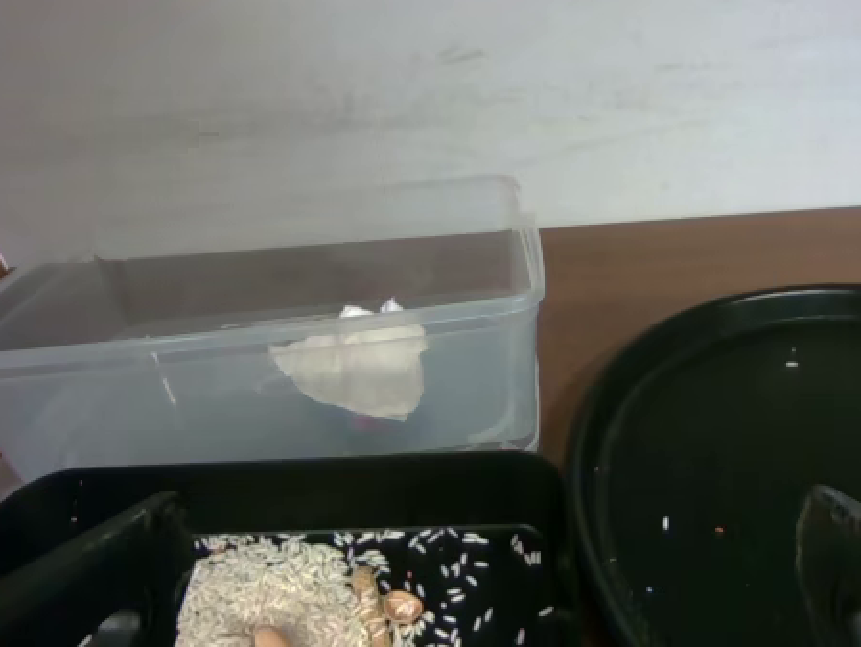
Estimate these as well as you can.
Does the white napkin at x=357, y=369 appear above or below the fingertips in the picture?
above
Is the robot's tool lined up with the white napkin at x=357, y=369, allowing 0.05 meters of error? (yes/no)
no
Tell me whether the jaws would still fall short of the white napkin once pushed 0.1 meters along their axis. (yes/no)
yes
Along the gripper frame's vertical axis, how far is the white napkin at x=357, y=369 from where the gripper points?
down: 0.090 meters
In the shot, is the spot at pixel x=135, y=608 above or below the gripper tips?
below
